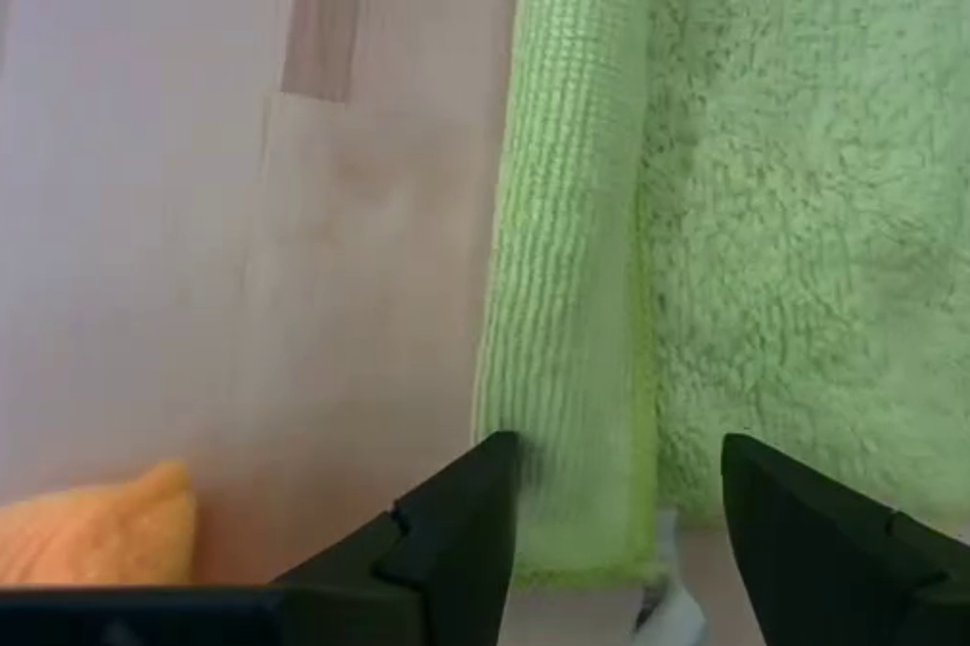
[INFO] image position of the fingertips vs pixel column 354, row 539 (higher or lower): higher
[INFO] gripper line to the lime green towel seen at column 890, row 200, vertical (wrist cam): 41 mm up
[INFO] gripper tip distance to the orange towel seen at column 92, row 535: 81 mm
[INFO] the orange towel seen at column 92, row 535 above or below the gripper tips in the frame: below
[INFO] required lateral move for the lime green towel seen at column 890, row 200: right
